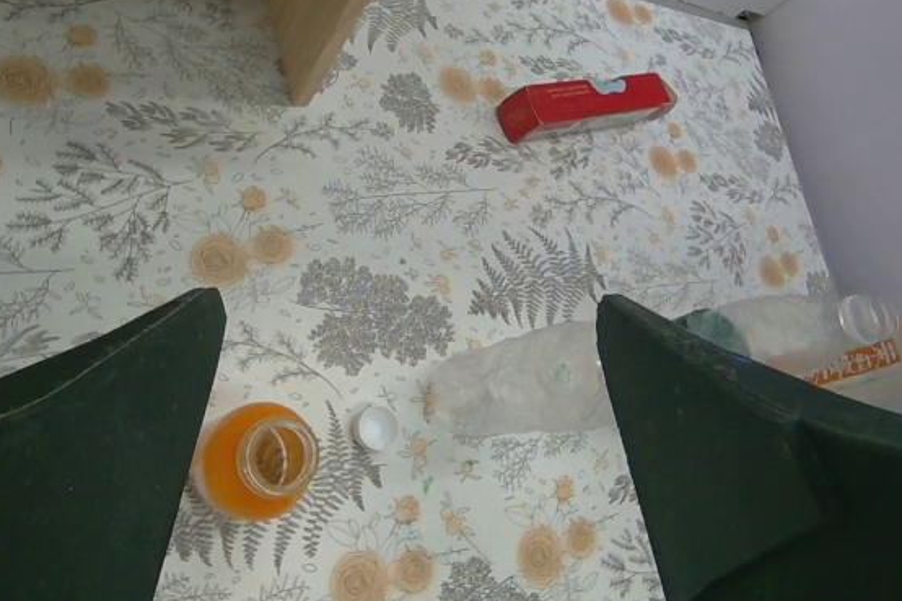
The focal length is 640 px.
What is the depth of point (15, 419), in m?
0.075
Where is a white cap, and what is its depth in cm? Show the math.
Pixel: (373, 424)
Endpoints: (360, 443), (391, 412)
Apparent span = sqrt((391 - 360)^2 + (443 - 412)^2) = 44 px
Actual span ≈ 3.1 cm
Depth = focal length * actual span / apparent span = 640 * 3.1 / 44 = 45.1 cm
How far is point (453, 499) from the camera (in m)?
0.467
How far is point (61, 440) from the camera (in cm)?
8.4
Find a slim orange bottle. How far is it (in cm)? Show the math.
Pixel: (254, 465)
Endpoints: (231, 412), (282, 514)
Apparent span = sqrt((282 - 231)^2 + (514 - 412)^2) = 114 px
Actual span ≈ 6.0 cm
Depth = focal length * actual span / apparent span = 640 * 6.0 / 114 = 33.7 cm
